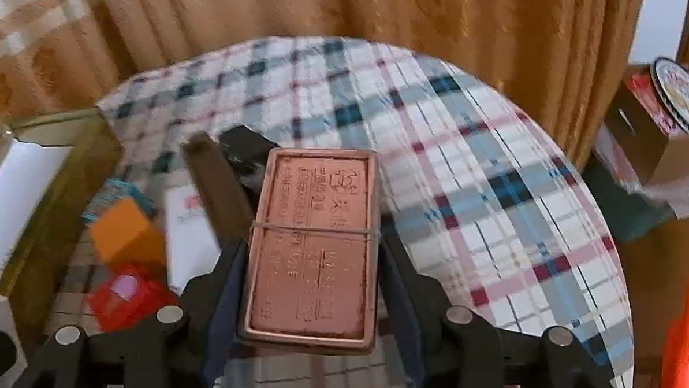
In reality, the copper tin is 4.1 centimetres wide.
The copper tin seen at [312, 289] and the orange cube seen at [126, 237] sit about 13.4 centimetres from each other.
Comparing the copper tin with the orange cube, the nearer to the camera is the copper tin.
